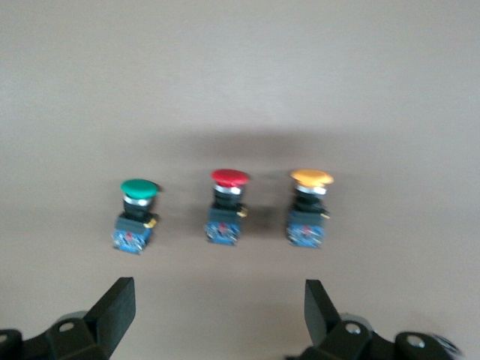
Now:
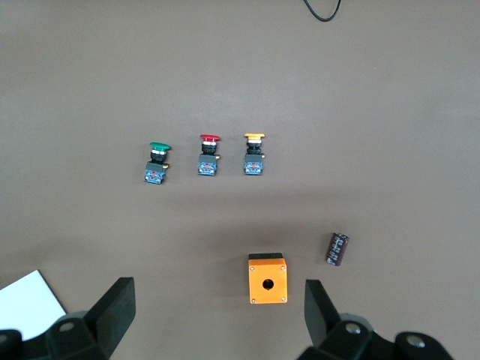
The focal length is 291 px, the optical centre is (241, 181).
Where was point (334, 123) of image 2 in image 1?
[461, 155]
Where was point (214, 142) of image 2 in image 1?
[236, 189]
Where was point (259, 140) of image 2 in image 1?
[318, 188]
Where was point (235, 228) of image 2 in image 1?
[266, 318]
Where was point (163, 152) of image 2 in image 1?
[144, 201]
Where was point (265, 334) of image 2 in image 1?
out of view
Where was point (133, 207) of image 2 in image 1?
[102, 278]
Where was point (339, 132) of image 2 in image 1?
[467, 172]
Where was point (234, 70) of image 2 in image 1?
[279, 49]
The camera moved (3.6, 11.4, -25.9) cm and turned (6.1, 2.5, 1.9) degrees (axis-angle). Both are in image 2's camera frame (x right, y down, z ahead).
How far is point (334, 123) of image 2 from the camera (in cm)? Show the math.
Same point in image 1: (461, 155)
Lens distortion: small
With the camera's turn undone = (461, 155) rotated by (-6.1, -2.5, -1.9) degrees = (440, 180)
Disparity in x = 440 - 334 = 106 px
Pixels from centre = 440 - 241 = 199 px
Depth = (focal length * move right - pixels from centre * move ahead) / disparity = (291 * 3.6 - 199 * (-25.9)) / 106 = (1047.6 - (-5154.1)) / 106 = 6201.7 / 106 = 58.5 cm
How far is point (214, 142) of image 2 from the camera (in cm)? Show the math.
Same point in image 1: (236, 189)
Lens distortion: small
With the camera's turn undone = (236, 189) rotated by (-6.1, -2.5, -1.9) degrees = (224, 221)
Disparity in y = 221 - 142 = 79 px
Pixels from centre = 221 - 181 = 40 px
Depth = (focal length * move down - pixels from centre * move ahead) / disparity = (291 * 11.4 - 40 * (-25.9)) / 79 = (3317.4 - (-1036)) / 79 = 4353.4 / 79 = 55.1 cm
